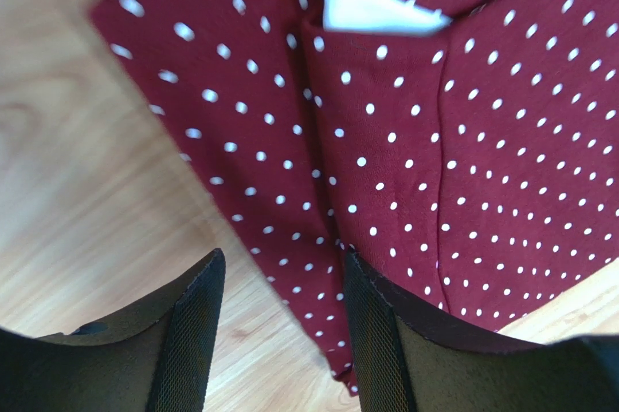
Does the cloth at (437, 150) lie on the left-hand or right-hand side of the gripper?
Answer: right
what's the forward distance to the cloth at (437, 150) from the fingertips along the approach axis
A rough figure will do.
Answer: approx. 33 millimeters
